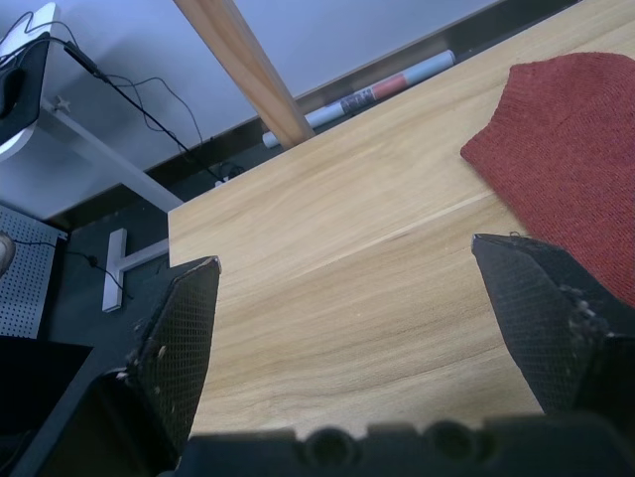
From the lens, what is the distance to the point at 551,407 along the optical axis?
0.08 metres

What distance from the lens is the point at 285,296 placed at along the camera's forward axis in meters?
0.26

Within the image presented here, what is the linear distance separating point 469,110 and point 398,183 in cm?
6.9

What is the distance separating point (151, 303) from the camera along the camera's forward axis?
0.07 meters

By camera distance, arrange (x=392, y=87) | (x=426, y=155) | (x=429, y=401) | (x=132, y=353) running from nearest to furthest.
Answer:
(x=132, y=353), (x=429, y=401), (x=426, y=155), (x=392, y=87)

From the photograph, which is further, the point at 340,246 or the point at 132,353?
the point at 340,246

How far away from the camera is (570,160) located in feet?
0.69

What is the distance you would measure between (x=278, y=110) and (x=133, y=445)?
0.24m

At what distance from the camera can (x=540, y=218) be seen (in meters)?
0.21

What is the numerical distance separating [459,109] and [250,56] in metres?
0.14

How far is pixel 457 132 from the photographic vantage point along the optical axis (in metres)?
0.26

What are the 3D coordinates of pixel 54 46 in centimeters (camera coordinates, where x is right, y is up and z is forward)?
(-55.3, 39.6, 81.3)

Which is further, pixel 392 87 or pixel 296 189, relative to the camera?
pixel 392 87

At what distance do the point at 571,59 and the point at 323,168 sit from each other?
0.17 m

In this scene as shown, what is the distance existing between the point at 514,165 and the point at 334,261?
0.12m

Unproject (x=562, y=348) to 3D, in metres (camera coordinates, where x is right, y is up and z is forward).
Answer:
(0.045, -0.021, 0.071)

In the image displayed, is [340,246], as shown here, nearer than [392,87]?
Yes

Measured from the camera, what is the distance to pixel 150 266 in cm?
120.3

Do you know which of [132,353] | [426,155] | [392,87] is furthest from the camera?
[392,87]

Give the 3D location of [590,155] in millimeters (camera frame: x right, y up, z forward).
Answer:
(147, 43, 207)

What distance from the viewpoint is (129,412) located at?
0.237 ft

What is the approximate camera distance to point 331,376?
0.707 ft

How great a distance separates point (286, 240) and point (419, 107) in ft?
0.45
